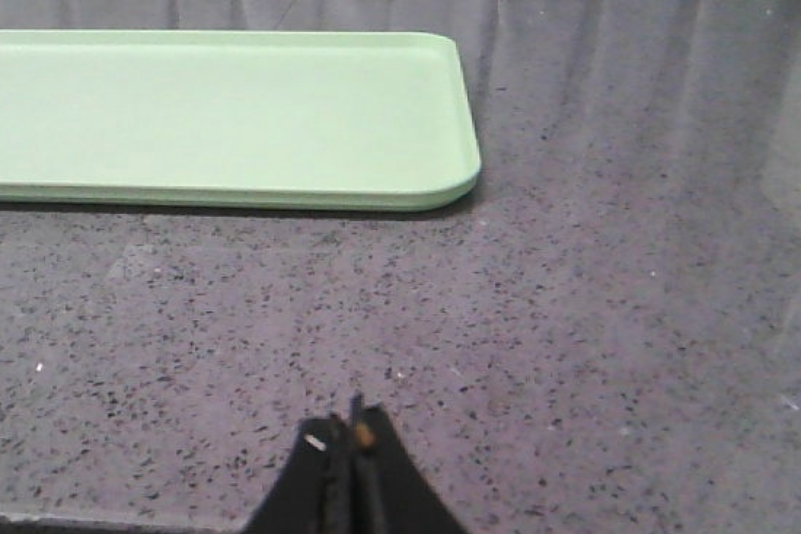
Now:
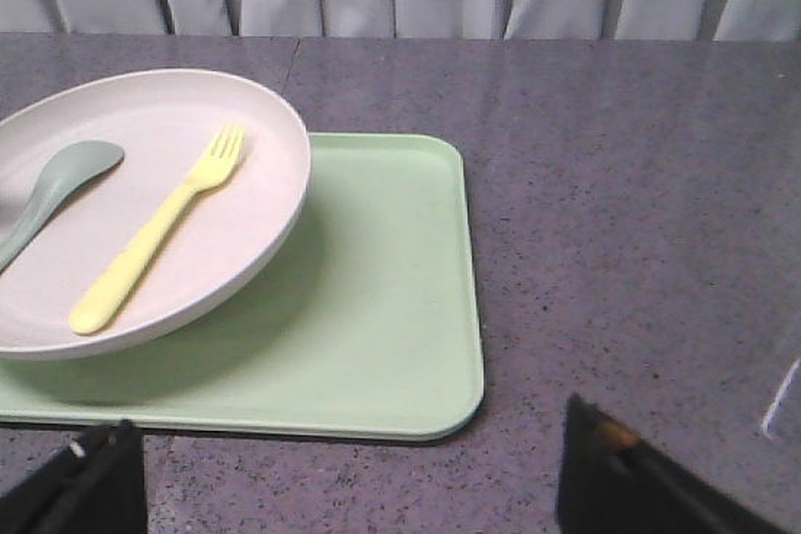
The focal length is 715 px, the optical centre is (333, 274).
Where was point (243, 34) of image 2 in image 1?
out of view
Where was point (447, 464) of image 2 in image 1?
[442, 230]
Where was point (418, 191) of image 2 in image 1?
[412, 71]
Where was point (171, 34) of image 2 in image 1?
out of view
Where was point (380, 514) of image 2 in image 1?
[368, 261]
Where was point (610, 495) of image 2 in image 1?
on the gripper
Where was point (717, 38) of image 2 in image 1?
out of view
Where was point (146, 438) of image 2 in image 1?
[117, 215]
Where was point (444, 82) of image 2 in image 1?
[438, 19]
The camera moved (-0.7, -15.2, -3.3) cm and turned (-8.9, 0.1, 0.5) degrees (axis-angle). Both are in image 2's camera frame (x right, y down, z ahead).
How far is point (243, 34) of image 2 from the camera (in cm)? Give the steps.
Match in image 1: out of view, so can't triangulate
Depth by eye ≈ 71.0 cm
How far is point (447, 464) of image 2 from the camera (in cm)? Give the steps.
Match in image 1: (442, 230)
Lens distortion: small
With the camera's turn undone = (442, 230) rotated by (8.9, -0.1, -0.5) degrees = (442, 116)
Disparity in y = 116 − 464 = -348 px
Pixels from centre = 116 − 274 = -158 px
Depth = (focal length × move down − pixels from centre × move ahead) / disparity = (715 × (-15.2) − (-158) × (-3.3)) / (-348) = (-10868 − 521.4) / (-348) = -11389.4 / (-348) = 32.7 cm
